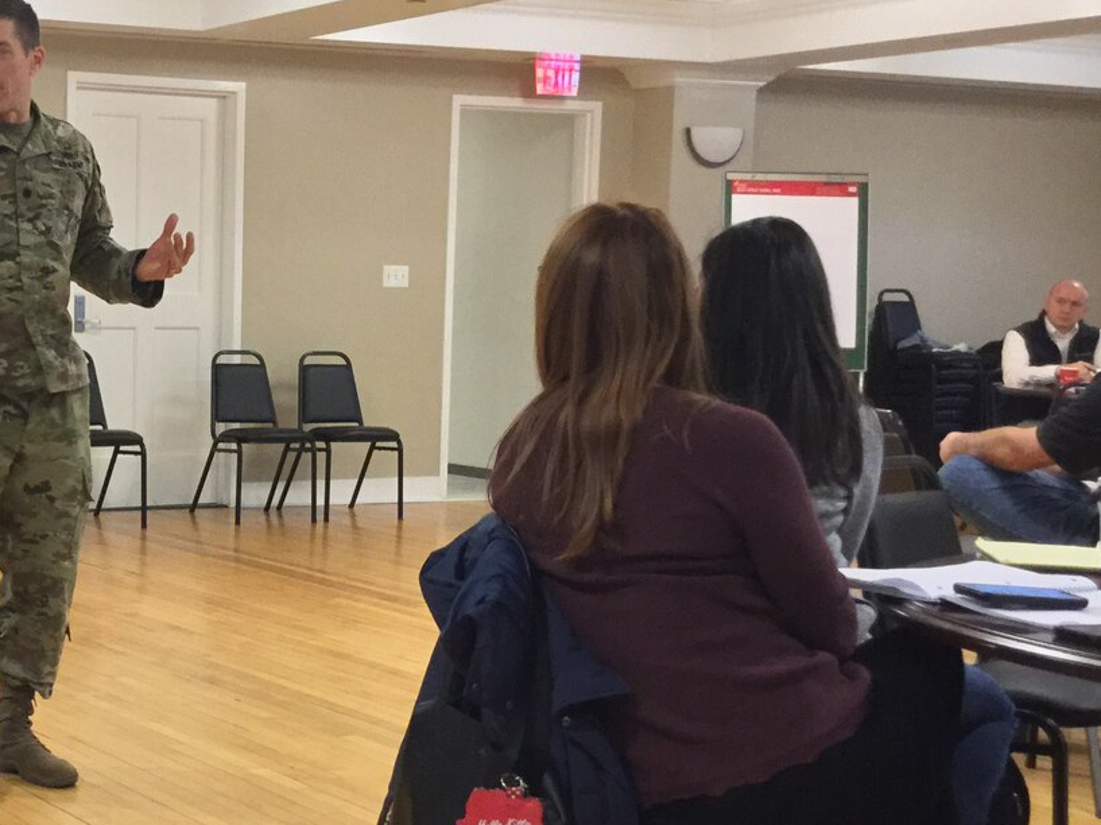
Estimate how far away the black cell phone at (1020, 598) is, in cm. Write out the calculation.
Opposite edges: (957, 594), (1088, 601)
Real size across the line of sight: about 17.2 cm
Apparent size = sqrt((1088 - 957)^2 + (601 - 594)^2) = 131 px
Focal length: about 1720 px
Distance = focal length * real size / apparent size = 1720 * 17.2 / 131 = 225.8 cm
